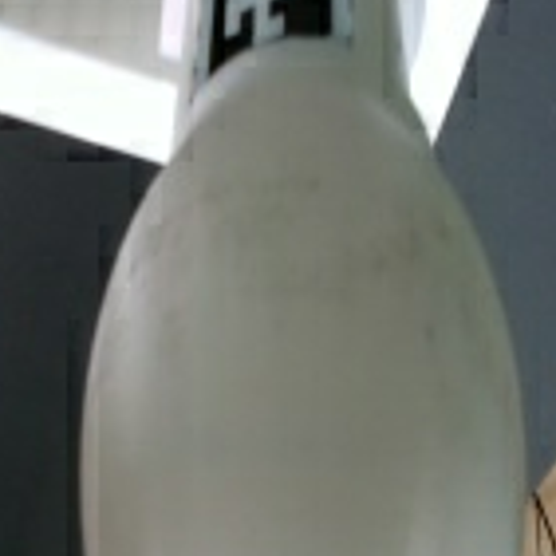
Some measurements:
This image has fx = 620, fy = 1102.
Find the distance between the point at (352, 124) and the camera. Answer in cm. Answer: 7.5 cm
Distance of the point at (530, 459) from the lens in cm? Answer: 35.3 cm
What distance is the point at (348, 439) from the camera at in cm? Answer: 6.3 cm
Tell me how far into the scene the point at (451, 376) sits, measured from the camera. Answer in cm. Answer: 6.7 cm
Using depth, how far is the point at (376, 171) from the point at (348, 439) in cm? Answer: 1.9 cm
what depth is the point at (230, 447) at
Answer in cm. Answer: 6.3 cm
